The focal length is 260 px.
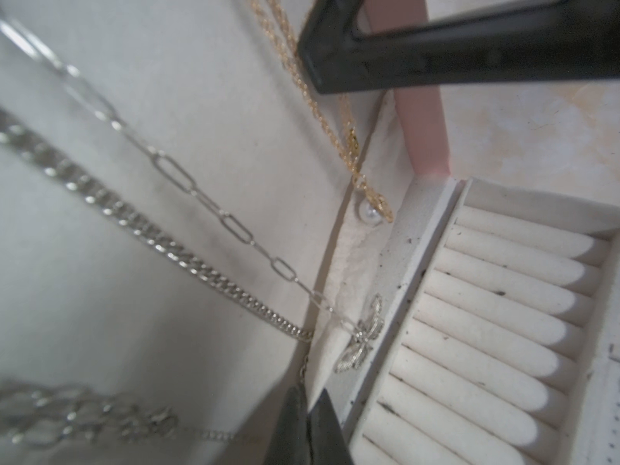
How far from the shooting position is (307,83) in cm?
7.9

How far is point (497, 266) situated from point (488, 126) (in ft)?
0.471

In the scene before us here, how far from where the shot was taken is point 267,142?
0.075 metres

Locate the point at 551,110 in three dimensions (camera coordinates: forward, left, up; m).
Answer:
(0.235, -0.204, 0.097)

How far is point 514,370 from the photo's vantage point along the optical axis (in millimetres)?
137

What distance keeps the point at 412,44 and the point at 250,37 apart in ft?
0.128

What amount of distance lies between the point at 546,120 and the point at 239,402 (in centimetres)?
30.1

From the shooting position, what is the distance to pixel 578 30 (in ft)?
0.166

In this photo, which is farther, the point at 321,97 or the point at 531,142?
the point at 531,142

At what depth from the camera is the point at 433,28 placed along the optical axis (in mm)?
64

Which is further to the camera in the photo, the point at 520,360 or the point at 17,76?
the point at 520,360

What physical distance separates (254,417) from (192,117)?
0.108 metres

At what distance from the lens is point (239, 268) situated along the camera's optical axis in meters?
0.082

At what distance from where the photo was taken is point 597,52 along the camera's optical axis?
48mm

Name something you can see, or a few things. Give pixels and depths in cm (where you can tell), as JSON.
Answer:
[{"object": "ring rolls", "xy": [501, 306]}, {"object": "jewelry chain", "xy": [349, 161]}, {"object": "butterfly pendant", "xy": [360, 338]}, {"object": "pale bead", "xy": [368, 211], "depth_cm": 11.9}, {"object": "silvery chain", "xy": [159, 245]}]

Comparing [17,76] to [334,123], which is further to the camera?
[334,123]

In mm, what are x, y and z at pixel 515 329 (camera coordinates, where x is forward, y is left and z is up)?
(145, -112, -50)

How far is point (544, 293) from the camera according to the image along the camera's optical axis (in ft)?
0.490
